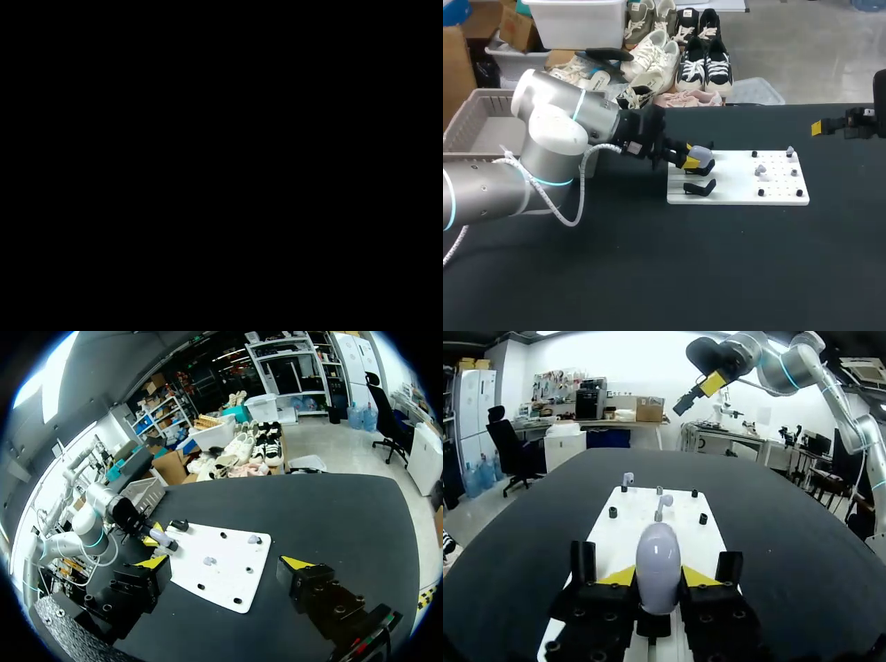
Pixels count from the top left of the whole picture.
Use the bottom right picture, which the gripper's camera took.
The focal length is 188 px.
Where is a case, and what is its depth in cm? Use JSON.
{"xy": [659, 552], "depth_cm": 9.4}
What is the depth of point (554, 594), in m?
0.13
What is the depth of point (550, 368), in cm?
234.1
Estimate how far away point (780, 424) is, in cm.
279.3
